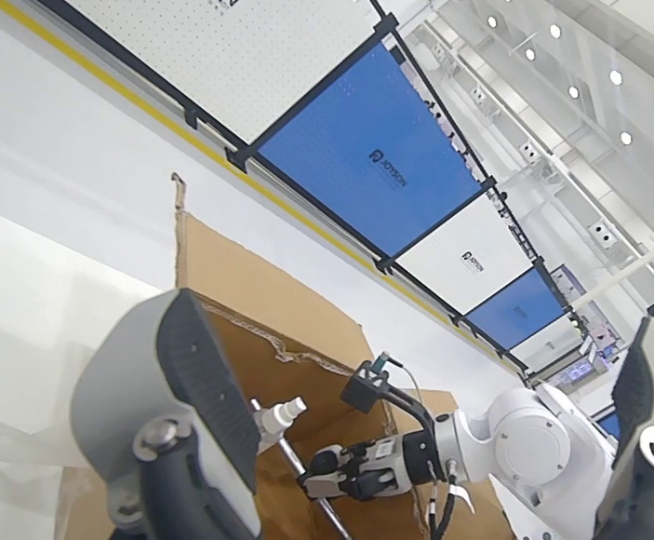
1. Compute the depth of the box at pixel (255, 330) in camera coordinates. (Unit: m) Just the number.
0.477
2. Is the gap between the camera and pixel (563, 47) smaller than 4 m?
No.
